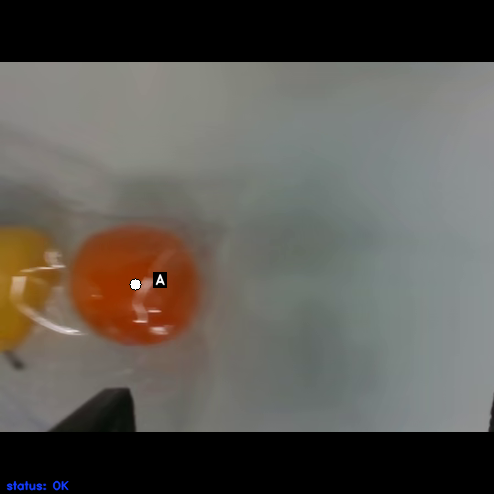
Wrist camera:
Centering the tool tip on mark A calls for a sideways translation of ninety-seven millimetres to the left.
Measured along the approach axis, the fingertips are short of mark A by two hundred six millimetres.
